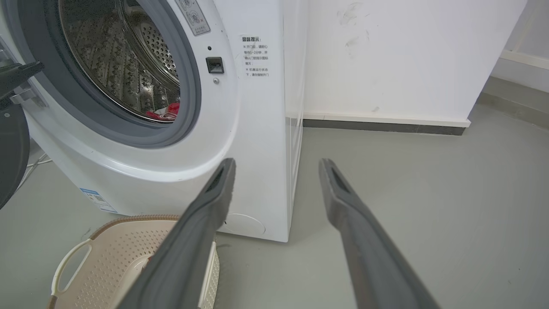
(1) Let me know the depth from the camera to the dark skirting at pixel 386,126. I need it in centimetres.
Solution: about 91.5 centimetres
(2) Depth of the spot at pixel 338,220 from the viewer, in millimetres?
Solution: about 87 millimetres
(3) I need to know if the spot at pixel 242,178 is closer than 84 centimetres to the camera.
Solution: yes
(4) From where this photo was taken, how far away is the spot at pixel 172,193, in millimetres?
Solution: about 492 millimetres
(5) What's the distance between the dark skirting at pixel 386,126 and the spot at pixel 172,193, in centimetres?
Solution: about 87.0 centimetres
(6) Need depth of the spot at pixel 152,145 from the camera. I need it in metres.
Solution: about 0.425 metres
